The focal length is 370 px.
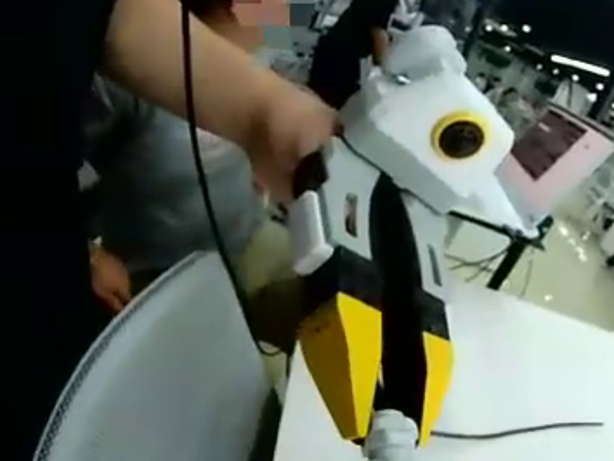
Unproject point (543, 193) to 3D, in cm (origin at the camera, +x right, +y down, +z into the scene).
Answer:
(41.7, -8.4, 56.1)

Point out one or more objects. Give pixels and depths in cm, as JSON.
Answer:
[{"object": "white gland", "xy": [391, 456], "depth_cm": 9.8}]

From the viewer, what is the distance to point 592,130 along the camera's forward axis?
19.75 inches

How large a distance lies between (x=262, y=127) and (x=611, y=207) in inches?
179.59

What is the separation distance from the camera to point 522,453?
352 mm

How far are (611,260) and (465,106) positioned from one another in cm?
406.8

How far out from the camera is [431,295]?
0.514ft

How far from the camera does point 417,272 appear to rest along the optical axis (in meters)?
0.161

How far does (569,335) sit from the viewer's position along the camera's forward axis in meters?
0.589

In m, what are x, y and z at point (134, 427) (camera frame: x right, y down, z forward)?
(-0.131, 0.130, 0.215)

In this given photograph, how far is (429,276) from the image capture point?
0.165 meters

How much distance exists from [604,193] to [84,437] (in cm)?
489.8

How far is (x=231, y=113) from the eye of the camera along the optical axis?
0.812 ft

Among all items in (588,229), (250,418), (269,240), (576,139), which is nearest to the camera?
(250,418)

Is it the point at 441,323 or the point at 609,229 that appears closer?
the point at 441,323

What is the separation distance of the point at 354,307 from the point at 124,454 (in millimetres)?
207

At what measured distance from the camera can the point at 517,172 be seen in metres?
0.668

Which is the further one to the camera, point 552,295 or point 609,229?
point 609,229
